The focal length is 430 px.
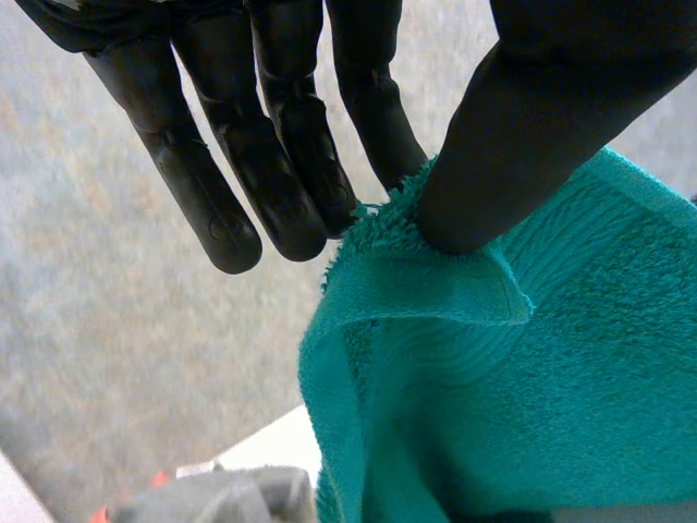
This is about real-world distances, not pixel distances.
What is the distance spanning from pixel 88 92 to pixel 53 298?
28.9 cm

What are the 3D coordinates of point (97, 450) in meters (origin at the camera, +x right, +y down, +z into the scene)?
(-0.374, 0.275, 0.629)

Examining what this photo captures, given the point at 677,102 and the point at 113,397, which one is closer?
the point at 113,397

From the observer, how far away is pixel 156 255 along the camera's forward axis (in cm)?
63.0

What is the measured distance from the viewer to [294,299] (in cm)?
70.7

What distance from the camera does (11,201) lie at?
1.850ft

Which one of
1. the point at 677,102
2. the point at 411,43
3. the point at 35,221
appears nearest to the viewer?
the point at 35,221

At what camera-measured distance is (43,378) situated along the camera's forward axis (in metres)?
0.596

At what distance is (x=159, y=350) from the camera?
64.4 cm

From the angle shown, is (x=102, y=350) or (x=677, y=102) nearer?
(x=102, y=350)

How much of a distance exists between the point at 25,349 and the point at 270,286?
13.69 inches

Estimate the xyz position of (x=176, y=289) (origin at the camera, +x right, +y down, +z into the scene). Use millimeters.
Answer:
(-261, 36, 645)

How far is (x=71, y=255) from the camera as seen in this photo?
1.946 feet

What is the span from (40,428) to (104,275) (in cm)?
23.5

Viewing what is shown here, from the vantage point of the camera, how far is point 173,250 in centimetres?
63.8

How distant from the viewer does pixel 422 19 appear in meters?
0.737

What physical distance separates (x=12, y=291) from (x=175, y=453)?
0.332m

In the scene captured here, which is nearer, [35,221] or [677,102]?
[35,221]

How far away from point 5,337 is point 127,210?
0.234 metres

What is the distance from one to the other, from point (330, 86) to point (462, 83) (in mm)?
252

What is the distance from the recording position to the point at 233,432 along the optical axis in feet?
2.277

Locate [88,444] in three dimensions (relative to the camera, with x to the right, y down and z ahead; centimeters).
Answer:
(-38.4, 26.4, 62.4)

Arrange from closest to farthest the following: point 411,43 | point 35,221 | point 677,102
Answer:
point 35,221 < point 411,43 < point 677,102
